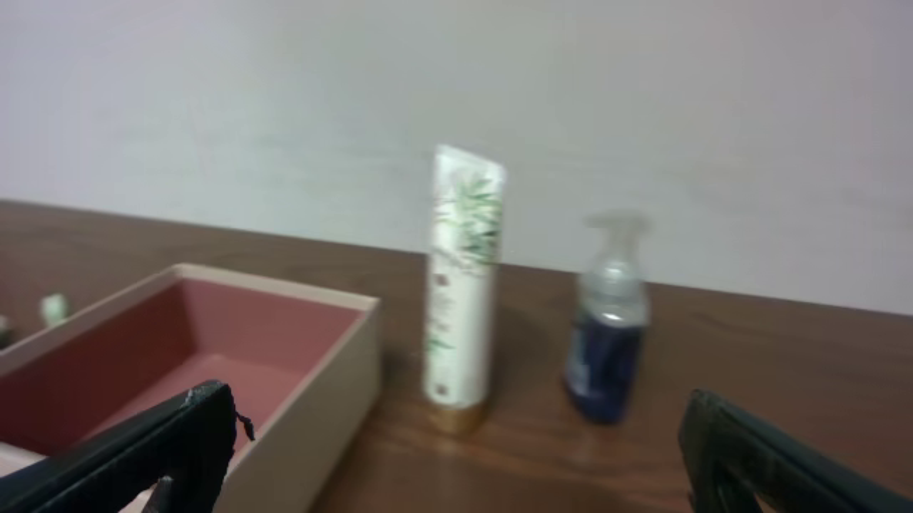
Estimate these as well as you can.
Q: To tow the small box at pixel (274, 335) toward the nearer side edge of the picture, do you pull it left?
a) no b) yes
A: b)
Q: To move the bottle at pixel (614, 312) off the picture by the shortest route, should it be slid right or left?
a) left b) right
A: b)
